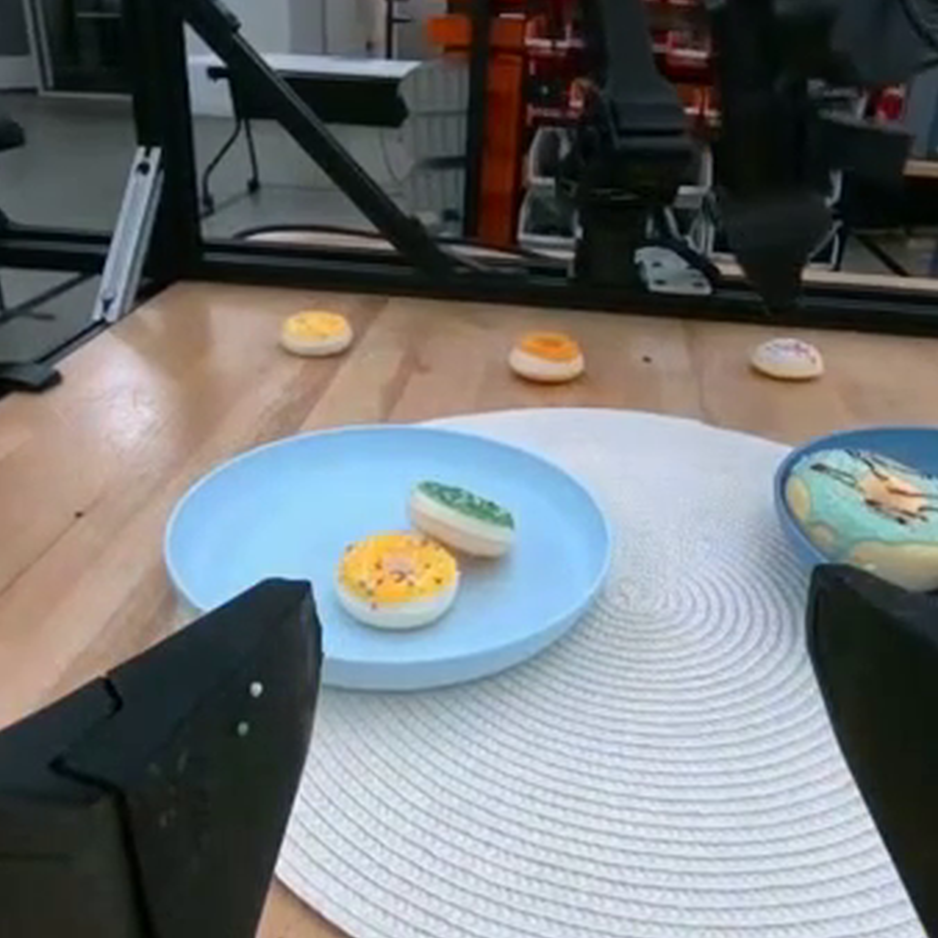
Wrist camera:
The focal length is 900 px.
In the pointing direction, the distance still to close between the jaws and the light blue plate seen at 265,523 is 26.7 cm.
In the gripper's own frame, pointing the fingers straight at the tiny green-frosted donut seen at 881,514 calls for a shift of 15.3 cm to the right and 9.9 cm down.
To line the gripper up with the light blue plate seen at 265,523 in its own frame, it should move 10.7 cm to the left and 11.7 cm down.
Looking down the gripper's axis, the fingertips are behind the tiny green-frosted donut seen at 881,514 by 23.7 cm.
